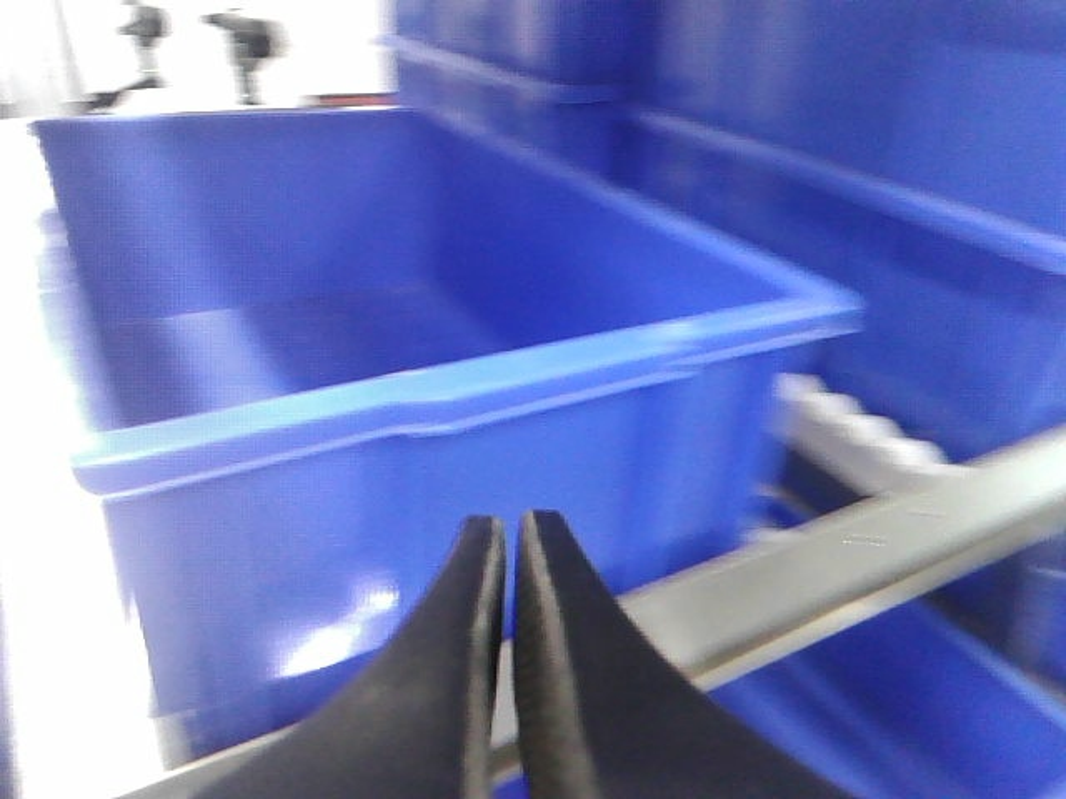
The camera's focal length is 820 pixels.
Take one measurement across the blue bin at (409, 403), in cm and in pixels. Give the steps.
Physical span ≈ 31.5 cm
Edge pixels: (94, 439), (799, 359)
Span in the image = √((799 − 94)² + (439 − 359)²) = 710 px
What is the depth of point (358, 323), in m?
0.728
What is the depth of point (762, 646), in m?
0.426
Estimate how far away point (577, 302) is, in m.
0.583
